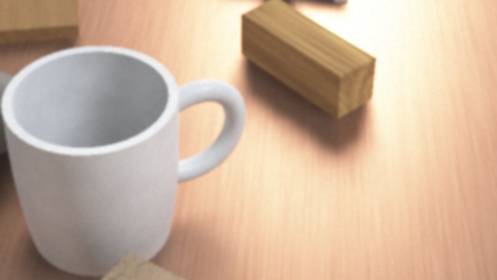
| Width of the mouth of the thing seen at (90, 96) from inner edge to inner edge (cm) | 6.4 centimeters |
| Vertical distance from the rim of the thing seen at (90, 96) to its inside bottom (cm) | 7.0 centimeters |
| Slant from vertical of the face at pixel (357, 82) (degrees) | 0° |
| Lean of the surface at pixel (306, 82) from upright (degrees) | 0° |
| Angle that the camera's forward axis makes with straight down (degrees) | 50° |
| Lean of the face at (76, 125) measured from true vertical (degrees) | 3° |
